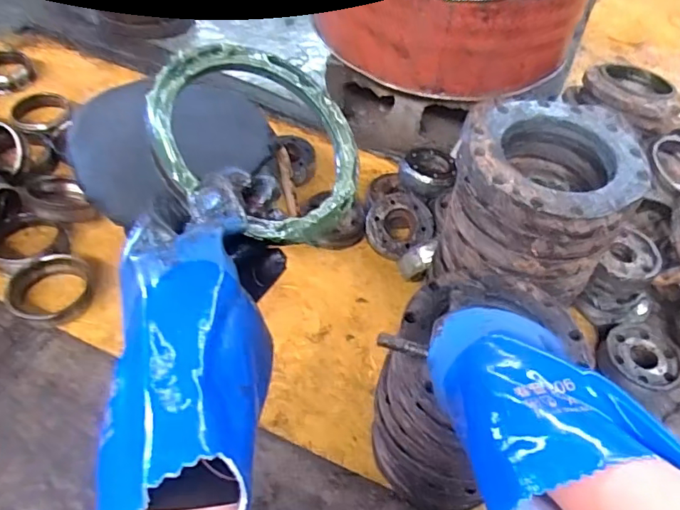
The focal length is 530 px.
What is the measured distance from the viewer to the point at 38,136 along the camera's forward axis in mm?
1102

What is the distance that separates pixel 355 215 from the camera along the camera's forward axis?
40.67 inches

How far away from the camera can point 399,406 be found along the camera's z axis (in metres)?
0.614

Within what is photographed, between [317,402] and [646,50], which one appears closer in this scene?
[317,402]

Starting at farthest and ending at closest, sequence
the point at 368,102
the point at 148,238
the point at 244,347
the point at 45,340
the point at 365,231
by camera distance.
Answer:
the point at 368,102, the point at 365,231, the point at 45,340, the point at 148,238, the point at 244,347

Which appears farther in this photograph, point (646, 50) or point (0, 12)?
point (646, 50)

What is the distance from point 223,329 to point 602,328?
2.766 feet

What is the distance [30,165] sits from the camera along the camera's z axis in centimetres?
104.1

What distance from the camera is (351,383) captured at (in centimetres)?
85.7

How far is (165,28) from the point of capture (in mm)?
1373

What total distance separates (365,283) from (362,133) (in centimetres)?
38.4

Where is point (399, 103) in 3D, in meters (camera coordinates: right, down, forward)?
(0.122, -0.308, 1.089)

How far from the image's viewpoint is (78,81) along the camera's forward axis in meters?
1.265

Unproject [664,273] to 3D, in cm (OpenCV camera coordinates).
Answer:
(57.4, 3.3, 94.6)

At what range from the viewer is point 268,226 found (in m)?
0.352

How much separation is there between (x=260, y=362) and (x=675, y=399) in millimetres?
834

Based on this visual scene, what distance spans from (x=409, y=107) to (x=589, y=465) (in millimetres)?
913

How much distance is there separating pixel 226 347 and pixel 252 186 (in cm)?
14.4

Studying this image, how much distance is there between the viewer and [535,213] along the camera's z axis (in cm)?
56.2

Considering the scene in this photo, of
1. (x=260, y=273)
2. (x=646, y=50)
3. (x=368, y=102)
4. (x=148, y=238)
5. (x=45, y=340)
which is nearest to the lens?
(x=148, y=238)

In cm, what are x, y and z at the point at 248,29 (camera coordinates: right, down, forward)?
(-24.8, -61.4, 145.6)

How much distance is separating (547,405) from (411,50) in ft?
2.601

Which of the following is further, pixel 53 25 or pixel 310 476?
pixel 53 25
